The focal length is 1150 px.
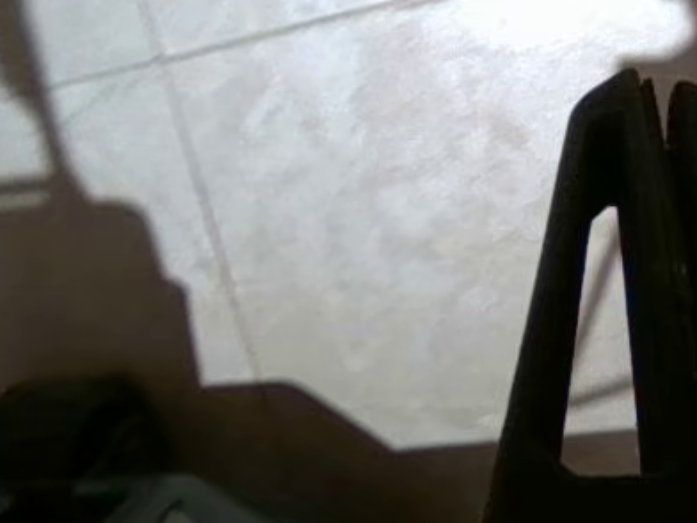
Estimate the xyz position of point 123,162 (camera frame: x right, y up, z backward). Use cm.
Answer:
(-12.9, 6.0, -70.5)

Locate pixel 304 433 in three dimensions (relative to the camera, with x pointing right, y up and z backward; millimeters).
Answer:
(-24, -103, -725)

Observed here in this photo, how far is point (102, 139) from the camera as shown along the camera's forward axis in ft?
2.31

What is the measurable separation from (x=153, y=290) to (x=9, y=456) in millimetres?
132

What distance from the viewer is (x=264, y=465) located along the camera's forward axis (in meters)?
0.74

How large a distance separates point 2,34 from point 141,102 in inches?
3.47

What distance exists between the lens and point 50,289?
2.419ft

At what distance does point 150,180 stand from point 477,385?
0.23 meters

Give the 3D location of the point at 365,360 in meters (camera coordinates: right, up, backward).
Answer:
(0.012, -0.058, -0.704)

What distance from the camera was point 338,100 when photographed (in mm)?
664

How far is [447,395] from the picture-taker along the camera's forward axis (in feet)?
2.29

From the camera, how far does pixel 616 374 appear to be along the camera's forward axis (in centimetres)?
66.1

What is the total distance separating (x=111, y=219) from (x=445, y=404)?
0.744 ft

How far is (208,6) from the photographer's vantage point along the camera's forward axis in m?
0.67

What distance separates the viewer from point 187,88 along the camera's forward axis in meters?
0.68

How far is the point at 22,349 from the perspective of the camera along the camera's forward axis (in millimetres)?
752

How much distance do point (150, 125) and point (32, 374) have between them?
0.18 metres

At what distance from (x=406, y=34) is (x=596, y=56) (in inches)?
4.27
